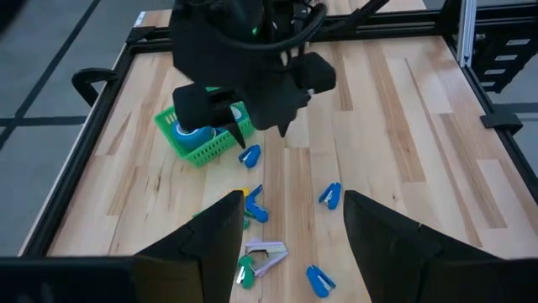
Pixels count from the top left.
The approach-axis offset between the TCP and the blue stapler at 329,198 is 262 mm.
In the left-right direction, the green slotted basket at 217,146 is displaced from the claw by 100 mm left.
The arm's lateral step to align the jaws with the blue stapler at 329,198 is 77 mm right.
